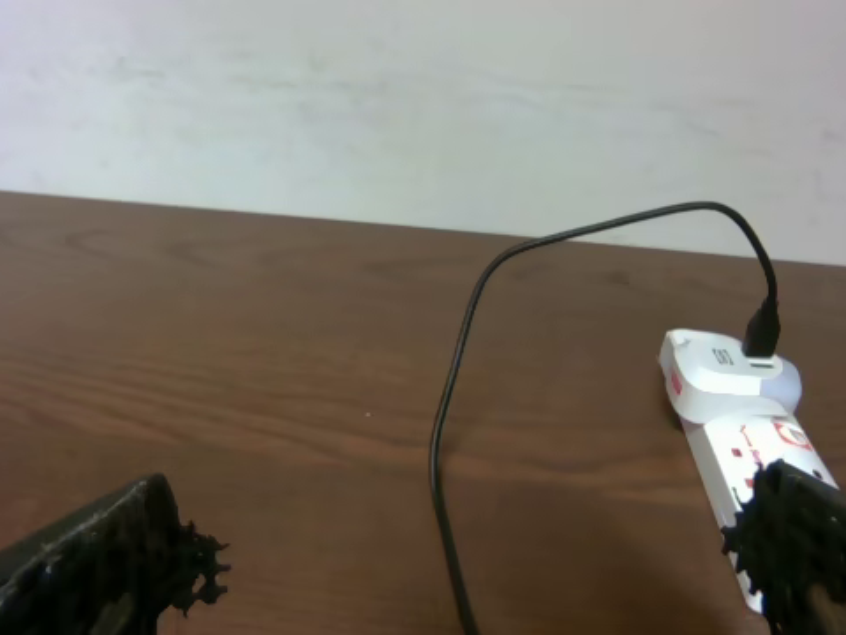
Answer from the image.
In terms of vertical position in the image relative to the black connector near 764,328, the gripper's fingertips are further down.
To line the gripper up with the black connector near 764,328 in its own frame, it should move 0.177 m to the right and 0.073 m down.
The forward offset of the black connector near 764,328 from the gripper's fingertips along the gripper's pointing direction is 0.225 m.
